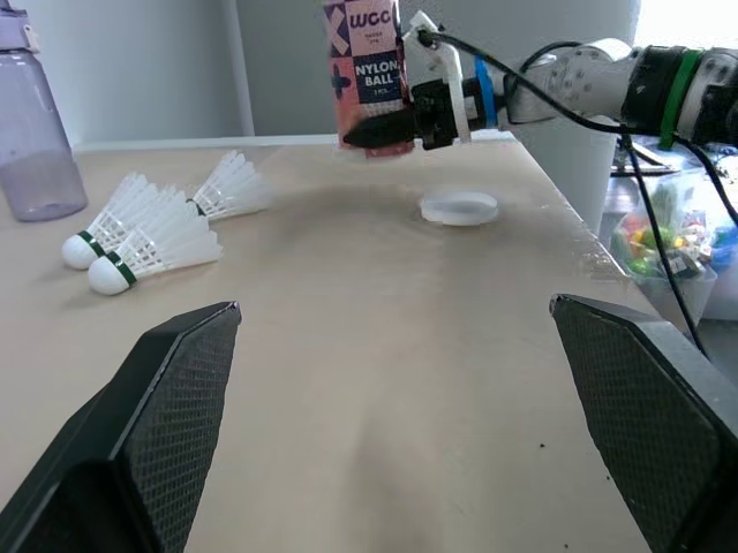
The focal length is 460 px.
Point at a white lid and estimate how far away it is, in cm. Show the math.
Location: (450, 207)
Edges: (421, 208), (497, 208)
Span in the image = 497 - 421 = 76 px
Real span ~ 6.8 cm
Depth = focal length * real span / span in the image = 460 * 6.8 / 76 = 41.2 cm
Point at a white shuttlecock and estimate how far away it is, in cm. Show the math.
Location: (175, 239)
Edges: (106, 294), (207, 219)
Span in the image = sqrt((207 - 106)**2 + (294 - 219)**2) = 126 px
Real span ~ 8.6 cm
Depth = focal length * real span / span in the image = 460 * 8.6 / 126 = 31.4 cm
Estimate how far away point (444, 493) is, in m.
0.15
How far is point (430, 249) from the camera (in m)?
0.34
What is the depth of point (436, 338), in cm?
23.5
